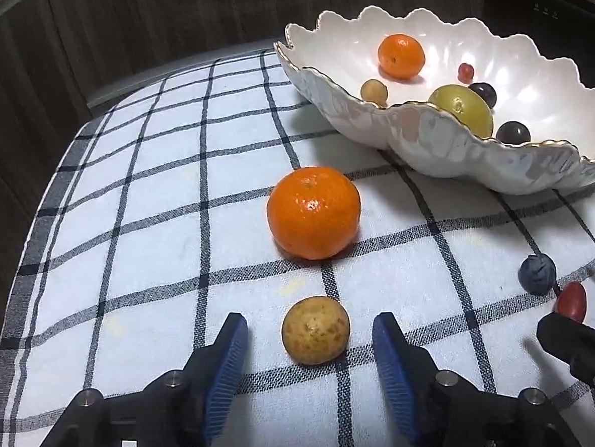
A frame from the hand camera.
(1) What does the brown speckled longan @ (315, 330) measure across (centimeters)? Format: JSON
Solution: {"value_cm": 2.5}
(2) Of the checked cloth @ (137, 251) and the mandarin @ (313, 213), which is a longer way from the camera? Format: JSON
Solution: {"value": "checked cloth"}
